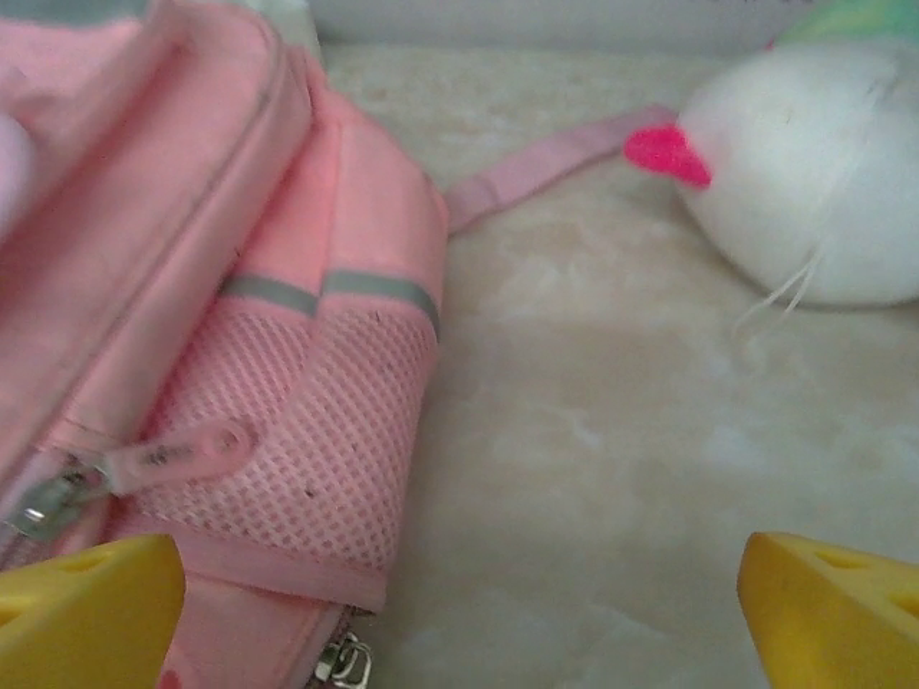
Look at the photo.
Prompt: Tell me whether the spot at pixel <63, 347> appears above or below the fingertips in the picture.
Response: above

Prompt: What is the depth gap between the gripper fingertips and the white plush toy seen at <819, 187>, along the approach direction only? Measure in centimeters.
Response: 12.2

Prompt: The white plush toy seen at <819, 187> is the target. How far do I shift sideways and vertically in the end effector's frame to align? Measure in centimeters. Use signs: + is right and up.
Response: +12.0, +4.0

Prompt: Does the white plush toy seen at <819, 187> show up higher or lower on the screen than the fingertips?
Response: higher

